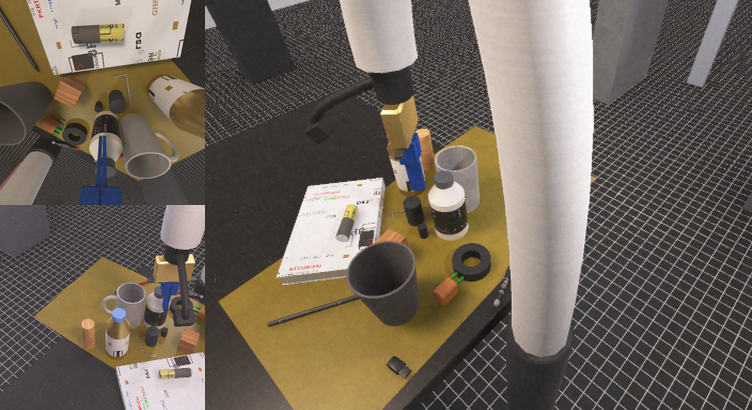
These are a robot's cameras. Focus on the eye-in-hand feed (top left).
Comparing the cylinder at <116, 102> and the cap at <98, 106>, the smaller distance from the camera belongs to the cylinder.
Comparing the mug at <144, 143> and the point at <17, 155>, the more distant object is the point at <17, 155>.
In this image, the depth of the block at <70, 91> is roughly 16 cm.
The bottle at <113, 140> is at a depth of 16 cm.
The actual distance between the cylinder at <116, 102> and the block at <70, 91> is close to 8 cm.
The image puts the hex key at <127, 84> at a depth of 20 cm.
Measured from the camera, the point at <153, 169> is 18 cm away.
